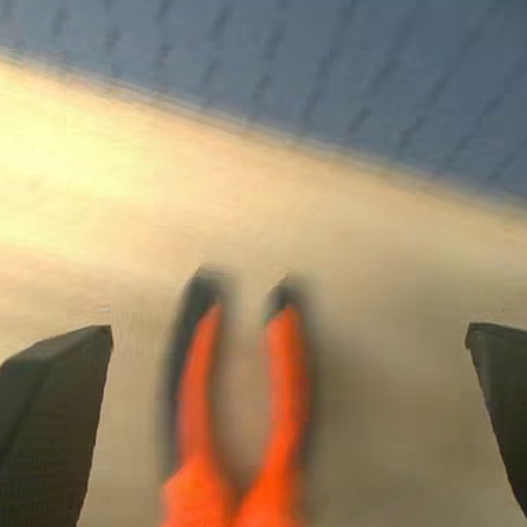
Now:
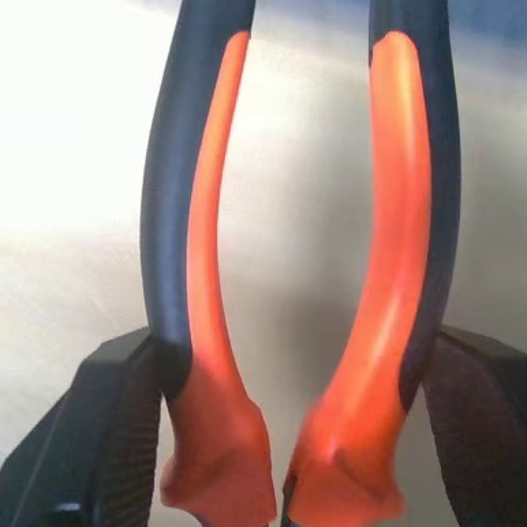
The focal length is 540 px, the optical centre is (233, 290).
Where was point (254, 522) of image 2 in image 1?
moved
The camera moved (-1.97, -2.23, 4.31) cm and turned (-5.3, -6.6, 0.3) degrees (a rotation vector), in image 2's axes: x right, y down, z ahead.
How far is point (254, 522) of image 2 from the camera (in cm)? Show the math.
Same point in image 1: it moved, so can't triangulate
Depth ~ 8.5 cm
